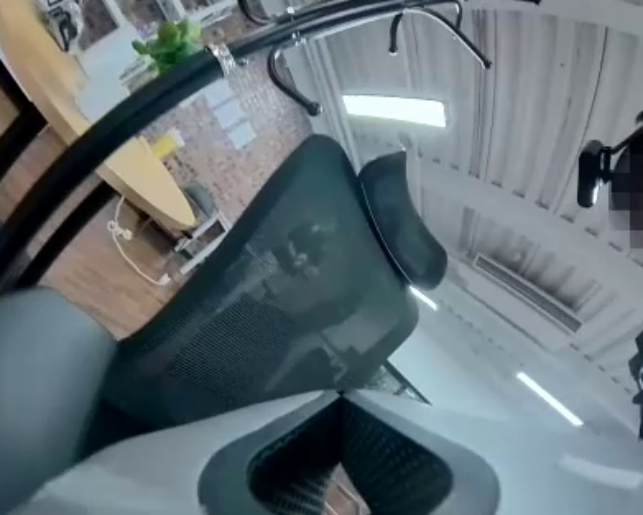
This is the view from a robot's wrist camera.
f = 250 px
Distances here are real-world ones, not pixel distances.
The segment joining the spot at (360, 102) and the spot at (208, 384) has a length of 2.26 m.
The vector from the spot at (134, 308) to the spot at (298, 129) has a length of 2.45 m.
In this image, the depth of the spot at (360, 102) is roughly 1.91 m.
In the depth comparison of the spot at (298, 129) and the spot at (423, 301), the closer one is the spot at (298, 129).
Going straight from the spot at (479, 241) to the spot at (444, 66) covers 1.80 m.
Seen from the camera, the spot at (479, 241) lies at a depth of 2.46 m.
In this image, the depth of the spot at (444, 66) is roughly 1.52 m.
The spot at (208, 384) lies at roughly 0.31 m from the camera.
